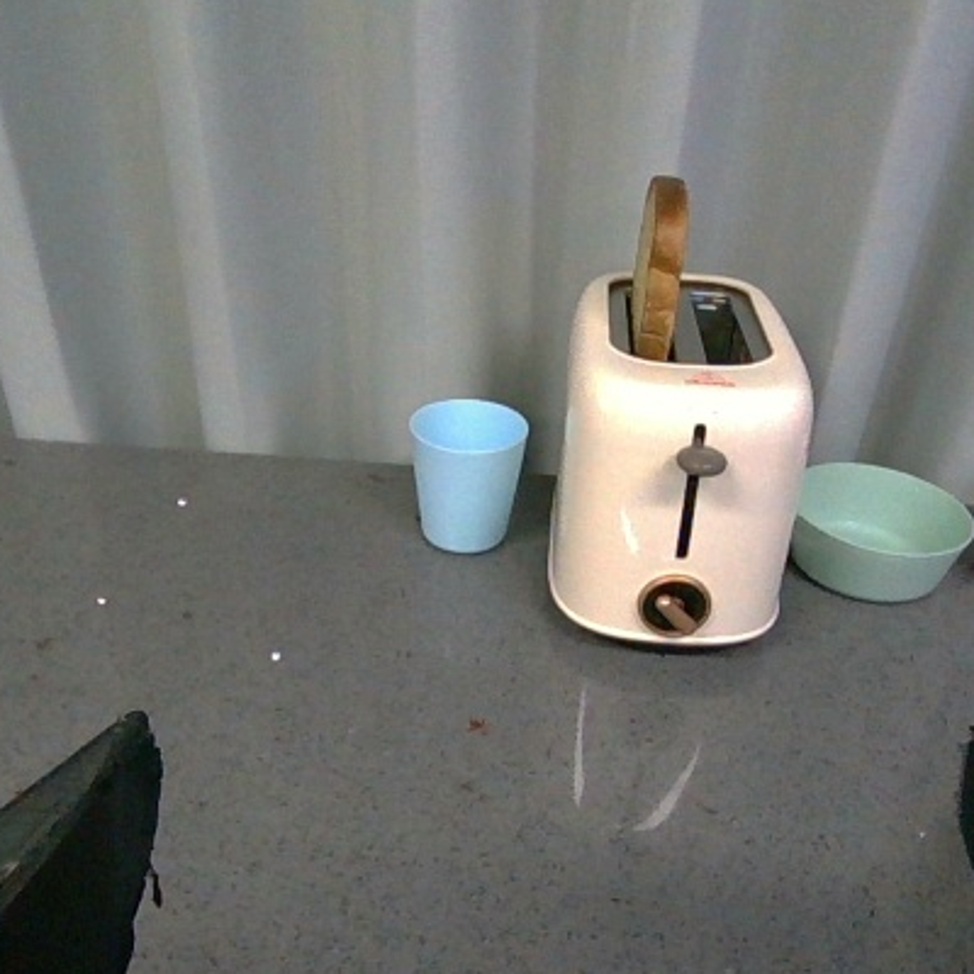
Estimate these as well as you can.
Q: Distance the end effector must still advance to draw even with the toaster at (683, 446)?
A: 369 mm
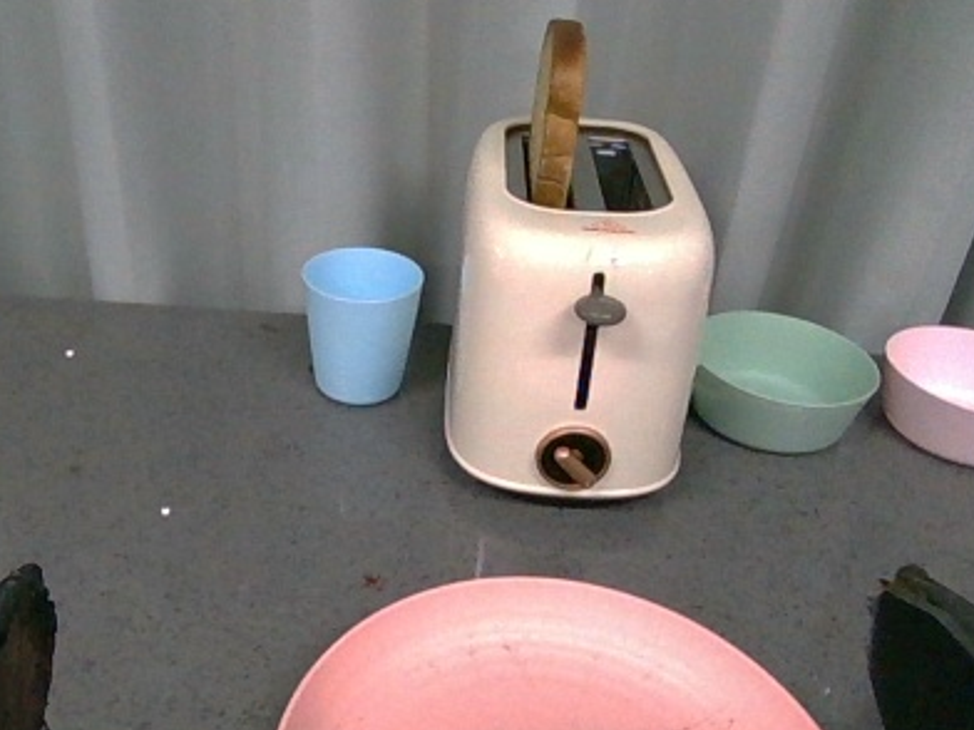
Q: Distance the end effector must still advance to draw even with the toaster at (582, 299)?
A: 362 mm
